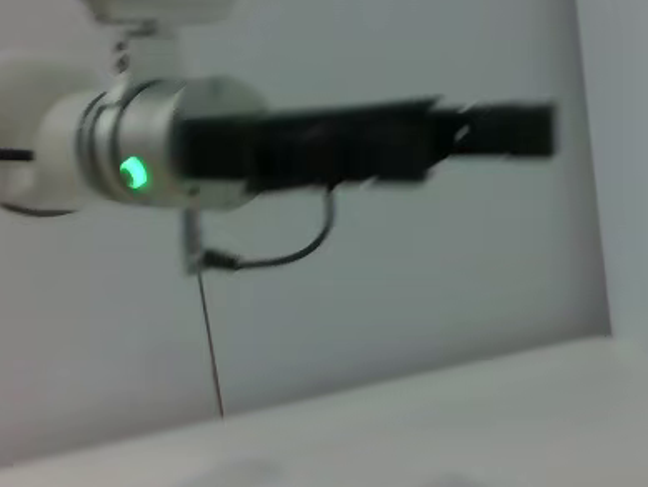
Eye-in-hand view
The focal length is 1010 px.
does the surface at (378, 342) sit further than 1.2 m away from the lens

Nope

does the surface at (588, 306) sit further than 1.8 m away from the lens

Nope

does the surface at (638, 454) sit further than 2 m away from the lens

Nope

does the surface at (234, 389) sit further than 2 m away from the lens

Nope

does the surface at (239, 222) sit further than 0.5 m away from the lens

Yep

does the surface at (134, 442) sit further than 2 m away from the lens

Nope

